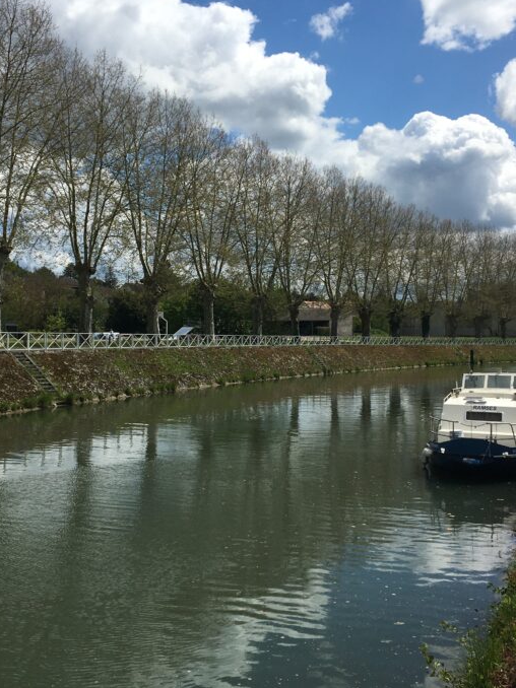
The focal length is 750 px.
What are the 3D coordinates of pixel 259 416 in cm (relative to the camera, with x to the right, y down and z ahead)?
(5, 289, 3036)

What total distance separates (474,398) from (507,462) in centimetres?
325

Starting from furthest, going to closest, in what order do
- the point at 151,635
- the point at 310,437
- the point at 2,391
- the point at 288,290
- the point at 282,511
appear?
the point at 288,290 > the point at 2,391 > the point at 310,437 > the point at 282,511 > the point at 151,635

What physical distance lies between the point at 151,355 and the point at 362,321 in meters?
39.2

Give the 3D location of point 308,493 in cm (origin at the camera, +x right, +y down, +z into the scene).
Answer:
(109, 325, 1663)

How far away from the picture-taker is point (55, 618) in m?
9.49

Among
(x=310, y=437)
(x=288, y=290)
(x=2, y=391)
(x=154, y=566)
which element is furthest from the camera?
(x=288, y=290)

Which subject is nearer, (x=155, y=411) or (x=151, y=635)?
(x=151, y=635)

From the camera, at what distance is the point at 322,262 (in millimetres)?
64727

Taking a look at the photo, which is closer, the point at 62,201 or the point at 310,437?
the point at 310,437

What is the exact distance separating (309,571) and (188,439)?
41.7 ft

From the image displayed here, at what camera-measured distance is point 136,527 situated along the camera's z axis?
13619mm

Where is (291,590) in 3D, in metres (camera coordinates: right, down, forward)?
(0.45, 3.41, 10.68)

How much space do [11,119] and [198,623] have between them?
28.8 meters

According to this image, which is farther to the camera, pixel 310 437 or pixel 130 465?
pixel 310 437

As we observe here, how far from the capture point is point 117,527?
13.6 meters

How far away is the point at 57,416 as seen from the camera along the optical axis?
28.5 meters

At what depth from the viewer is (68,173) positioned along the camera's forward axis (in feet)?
127

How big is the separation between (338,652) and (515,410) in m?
12.8

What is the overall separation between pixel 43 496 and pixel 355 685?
9.70 meters

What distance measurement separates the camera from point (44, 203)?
35948mm

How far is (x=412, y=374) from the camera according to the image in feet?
202

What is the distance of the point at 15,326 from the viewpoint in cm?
6825
